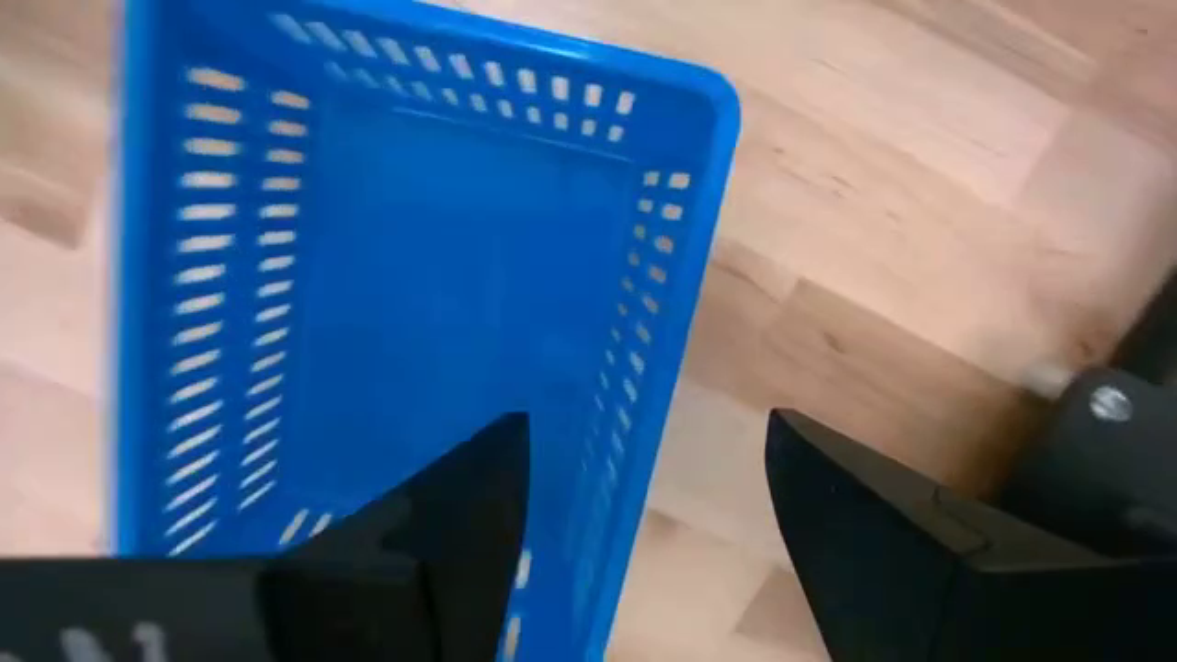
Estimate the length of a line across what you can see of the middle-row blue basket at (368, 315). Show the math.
True size ≈ 11.3 cm
Edge pixels: (115, 250), (675, 378)
Size in the image = √((675 − 115)² + (378 − 250)²) = 574 px
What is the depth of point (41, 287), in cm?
17.8
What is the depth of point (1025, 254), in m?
0.173
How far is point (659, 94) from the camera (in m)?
0.115
